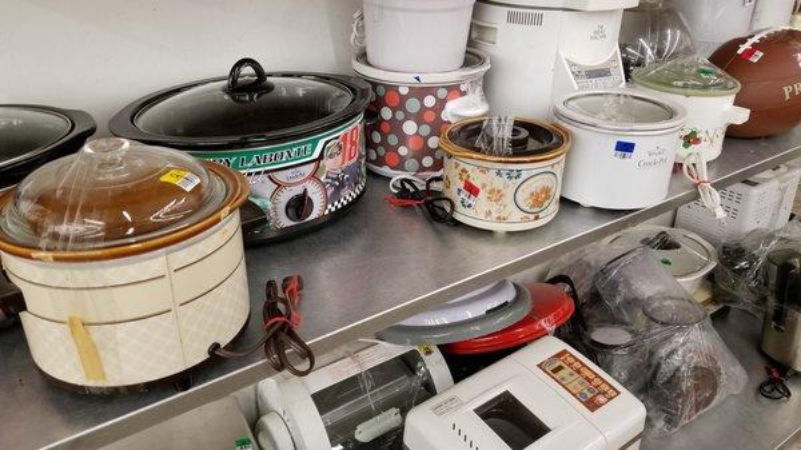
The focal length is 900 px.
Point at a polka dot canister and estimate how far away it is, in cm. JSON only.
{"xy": [418, 112], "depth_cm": 142.9}
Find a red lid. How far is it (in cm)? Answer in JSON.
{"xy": [525, 329], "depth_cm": 163.9}
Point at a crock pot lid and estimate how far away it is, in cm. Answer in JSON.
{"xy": [243, 104], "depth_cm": 129.6}
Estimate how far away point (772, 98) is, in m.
1.65
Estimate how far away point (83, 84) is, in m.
1.35
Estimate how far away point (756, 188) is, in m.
2.14
